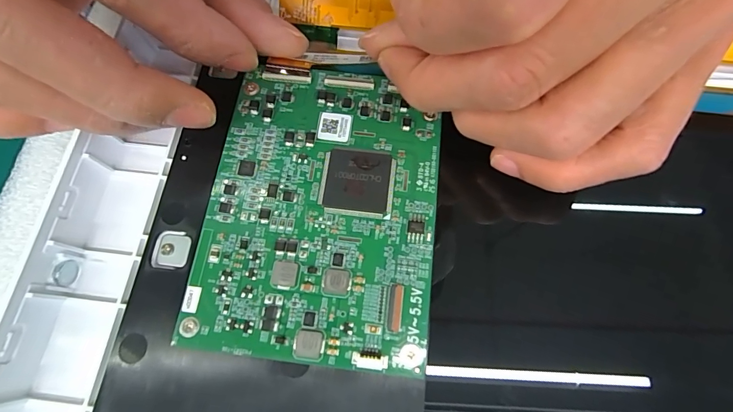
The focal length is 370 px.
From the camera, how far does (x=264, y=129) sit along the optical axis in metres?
0.123

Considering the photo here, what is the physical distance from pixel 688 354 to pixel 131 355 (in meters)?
1.992

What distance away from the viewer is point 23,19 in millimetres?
79

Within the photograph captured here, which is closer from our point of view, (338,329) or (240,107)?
(338,329)

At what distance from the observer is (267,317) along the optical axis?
104 millimetres

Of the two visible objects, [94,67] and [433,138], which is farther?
[433,138]

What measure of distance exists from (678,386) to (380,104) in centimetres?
187.7

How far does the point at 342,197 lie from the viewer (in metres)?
0.115

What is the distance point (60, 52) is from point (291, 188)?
0.063m

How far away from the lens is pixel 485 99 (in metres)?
0.093

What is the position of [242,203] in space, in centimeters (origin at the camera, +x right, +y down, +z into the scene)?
(-3.9, -0.1, 11.5)

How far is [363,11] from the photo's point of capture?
140 millimetres

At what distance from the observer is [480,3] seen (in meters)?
0.073

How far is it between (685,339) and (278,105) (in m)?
2.022

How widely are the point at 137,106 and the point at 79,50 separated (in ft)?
0.053

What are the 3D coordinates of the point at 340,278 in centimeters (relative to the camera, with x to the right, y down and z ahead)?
(-0.7, 2.1, 10.8)

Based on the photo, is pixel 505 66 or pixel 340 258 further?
pixel 340 258

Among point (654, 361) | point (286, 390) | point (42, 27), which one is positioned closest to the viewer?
point (42, 27)

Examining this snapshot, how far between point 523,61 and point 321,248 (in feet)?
0.236

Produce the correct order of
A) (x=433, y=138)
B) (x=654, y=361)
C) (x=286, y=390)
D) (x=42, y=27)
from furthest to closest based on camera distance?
(x=654, y=361) → (x=433, y=138) → (x=286, y=390) → (x=42, y=27)

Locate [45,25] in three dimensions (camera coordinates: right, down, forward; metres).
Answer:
(-0.070, -0.040, 0.082)

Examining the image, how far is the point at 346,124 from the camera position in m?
0.124

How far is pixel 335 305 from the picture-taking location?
106mm
